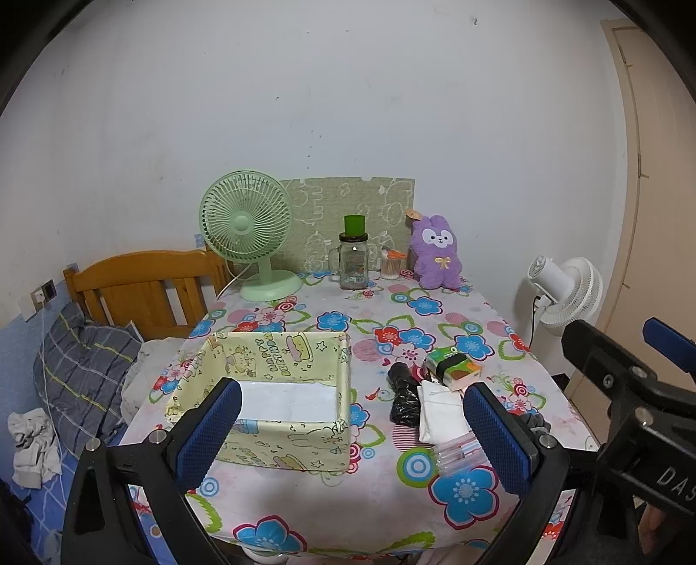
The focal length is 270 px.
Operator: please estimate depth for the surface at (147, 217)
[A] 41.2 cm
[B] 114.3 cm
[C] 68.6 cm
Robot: C
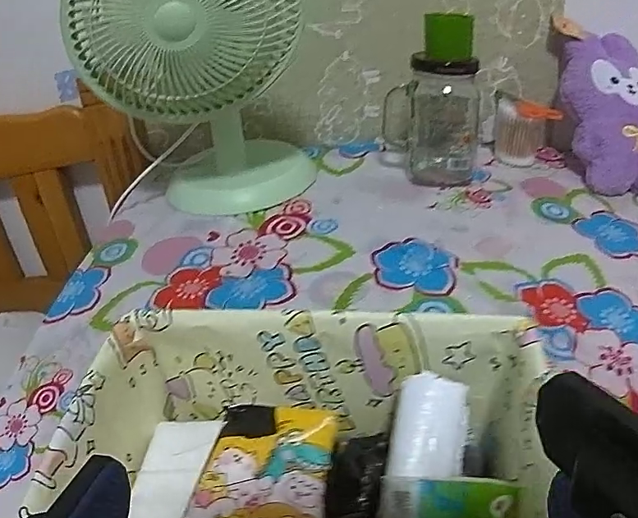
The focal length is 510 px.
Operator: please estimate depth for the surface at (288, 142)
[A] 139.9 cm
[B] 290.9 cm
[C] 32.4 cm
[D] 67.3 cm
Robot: D
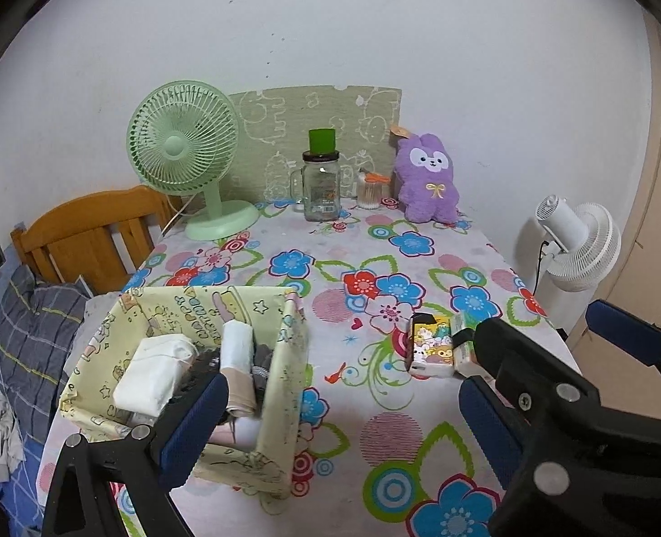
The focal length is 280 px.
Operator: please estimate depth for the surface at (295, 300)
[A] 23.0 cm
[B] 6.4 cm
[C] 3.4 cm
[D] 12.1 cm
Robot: A
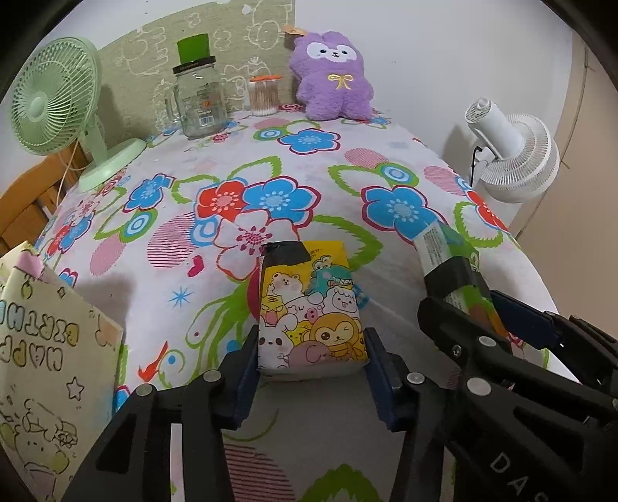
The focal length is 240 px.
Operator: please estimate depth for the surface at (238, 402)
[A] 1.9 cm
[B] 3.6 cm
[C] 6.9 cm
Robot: C
